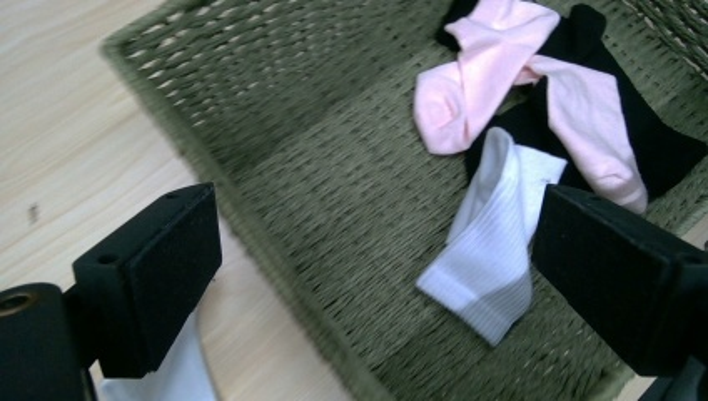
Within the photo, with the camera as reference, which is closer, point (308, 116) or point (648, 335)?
point (648, 335)

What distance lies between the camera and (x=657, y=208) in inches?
10.20

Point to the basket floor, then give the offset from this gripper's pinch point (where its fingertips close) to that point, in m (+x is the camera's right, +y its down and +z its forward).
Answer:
[334,167], offset (-0.025, -0.027, 0.170)

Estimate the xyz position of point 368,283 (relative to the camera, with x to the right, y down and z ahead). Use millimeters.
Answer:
(10, 59, 262)

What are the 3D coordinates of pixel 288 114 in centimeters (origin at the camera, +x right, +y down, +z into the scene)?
(-5.2, -6.9, 28.8)

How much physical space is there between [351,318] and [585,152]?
202 mm

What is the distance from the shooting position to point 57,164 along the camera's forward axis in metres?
0.278

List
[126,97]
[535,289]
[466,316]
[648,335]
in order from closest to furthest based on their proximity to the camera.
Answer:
[648,335]
[466,316]
[535,289]
[126,97]

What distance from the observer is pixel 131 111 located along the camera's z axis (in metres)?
0.291

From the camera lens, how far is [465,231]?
23.8cm

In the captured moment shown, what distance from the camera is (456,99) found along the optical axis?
289 millimetres

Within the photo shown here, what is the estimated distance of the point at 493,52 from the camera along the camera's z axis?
0.957 ft

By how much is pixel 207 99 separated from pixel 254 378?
194 mm

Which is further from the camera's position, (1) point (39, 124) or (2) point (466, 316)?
(1) point (39, 124)

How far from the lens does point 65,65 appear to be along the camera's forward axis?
0.978 ft

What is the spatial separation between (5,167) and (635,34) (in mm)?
537

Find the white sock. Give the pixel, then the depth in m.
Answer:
(500, 243), 0.231 m

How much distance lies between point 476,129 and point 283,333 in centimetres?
20.9

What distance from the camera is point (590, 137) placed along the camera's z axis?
26.0 cm
